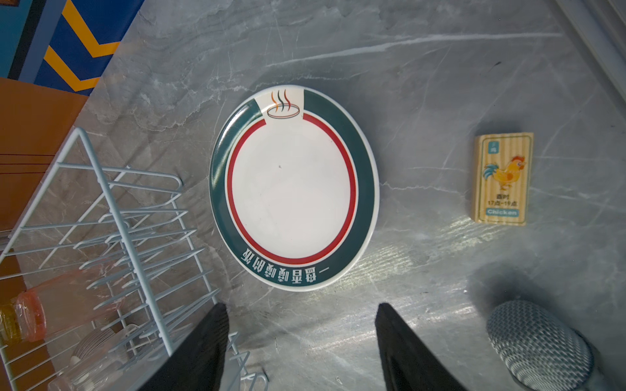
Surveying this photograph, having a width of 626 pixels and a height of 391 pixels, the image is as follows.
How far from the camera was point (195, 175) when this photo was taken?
296 millimetres

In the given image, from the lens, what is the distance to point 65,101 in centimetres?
40.5

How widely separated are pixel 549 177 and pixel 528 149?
0.029 metres

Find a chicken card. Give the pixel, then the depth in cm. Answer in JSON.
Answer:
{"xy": [503, 179], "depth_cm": 15.2}

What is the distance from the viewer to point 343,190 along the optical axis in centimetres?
20.1

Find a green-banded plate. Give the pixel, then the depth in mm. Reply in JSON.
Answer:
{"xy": [292, 189], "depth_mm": 227}

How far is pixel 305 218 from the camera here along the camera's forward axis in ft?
0.737

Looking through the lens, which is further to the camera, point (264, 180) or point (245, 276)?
point (245, 276)

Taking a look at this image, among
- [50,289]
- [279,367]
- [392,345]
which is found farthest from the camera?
[50,289]

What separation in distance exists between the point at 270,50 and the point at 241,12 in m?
0.059

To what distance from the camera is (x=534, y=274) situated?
0.161 meters

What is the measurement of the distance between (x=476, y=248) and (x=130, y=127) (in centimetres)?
46.5

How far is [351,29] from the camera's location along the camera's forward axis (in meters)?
0.197

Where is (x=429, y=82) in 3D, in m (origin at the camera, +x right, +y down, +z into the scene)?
(0.100, -0.081, 0.177)

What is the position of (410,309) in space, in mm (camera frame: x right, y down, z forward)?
(95, 103, 200)

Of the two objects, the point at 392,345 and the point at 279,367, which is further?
the point at 279,367

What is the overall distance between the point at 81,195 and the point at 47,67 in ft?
0.705

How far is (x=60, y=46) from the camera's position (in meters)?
0.329

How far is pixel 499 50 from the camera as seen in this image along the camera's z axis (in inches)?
6.20
